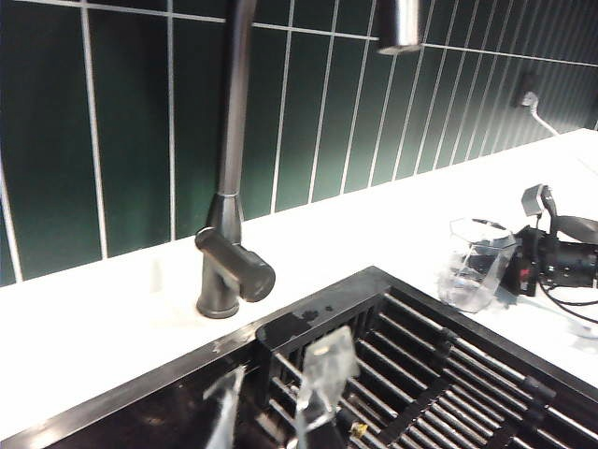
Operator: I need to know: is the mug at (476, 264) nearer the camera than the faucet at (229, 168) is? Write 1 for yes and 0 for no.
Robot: 0
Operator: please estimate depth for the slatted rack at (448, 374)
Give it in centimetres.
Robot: ~51.3 cm
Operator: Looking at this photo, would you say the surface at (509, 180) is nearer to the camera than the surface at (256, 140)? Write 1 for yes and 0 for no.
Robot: 0
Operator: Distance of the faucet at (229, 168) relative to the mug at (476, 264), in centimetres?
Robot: ~32.3 cm
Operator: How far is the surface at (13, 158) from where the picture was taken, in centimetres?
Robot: ~34.7 cm
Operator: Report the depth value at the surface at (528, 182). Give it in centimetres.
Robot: ~110.8 cm
